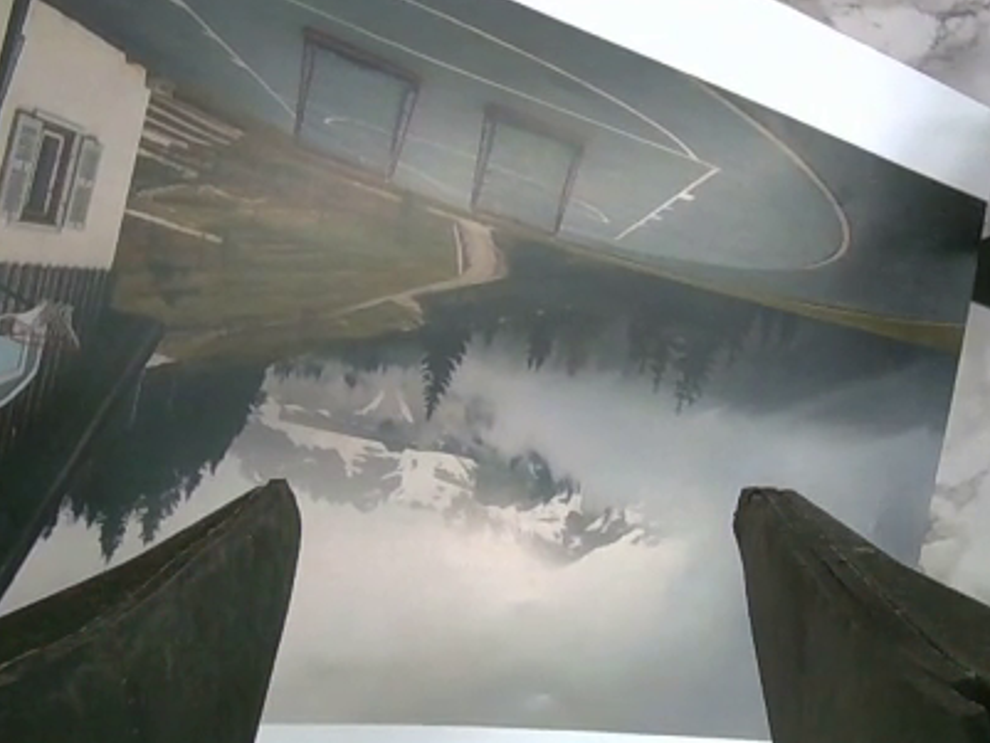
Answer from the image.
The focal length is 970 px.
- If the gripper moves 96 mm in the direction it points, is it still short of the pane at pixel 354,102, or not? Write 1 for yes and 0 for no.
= 1
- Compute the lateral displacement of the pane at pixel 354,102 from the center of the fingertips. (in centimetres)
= 5.4 to the left
